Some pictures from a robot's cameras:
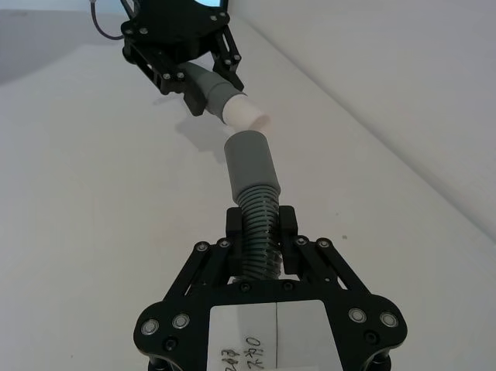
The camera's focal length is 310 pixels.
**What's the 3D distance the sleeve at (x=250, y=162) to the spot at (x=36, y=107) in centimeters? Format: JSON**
{"value_cm": 37.8}

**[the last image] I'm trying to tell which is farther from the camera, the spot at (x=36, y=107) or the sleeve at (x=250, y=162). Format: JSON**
{"value": "spot at (x=36, y=107)"}

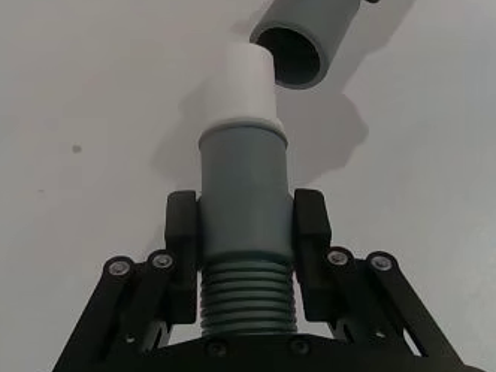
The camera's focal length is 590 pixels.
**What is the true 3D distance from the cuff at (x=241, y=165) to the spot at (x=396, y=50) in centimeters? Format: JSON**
{"value_cm": 22.5}

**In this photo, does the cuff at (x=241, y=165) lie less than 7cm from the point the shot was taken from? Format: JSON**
{"value": false}

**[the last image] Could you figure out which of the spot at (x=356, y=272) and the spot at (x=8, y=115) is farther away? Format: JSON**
{"value": "spot at (x=8, y=115)"}

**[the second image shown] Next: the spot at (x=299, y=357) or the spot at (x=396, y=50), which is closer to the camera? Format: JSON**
{"value": "spot at (x=299, y=357)"}

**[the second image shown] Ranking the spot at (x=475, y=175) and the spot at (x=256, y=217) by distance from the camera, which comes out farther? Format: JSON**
{"value": "spot at (x=475, y=175)"}

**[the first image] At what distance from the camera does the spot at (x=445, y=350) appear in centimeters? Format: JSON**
{"value_cm": 23.9}

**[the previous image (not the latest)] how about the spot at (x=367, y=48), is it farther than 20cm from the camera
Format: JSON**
{"value": true}

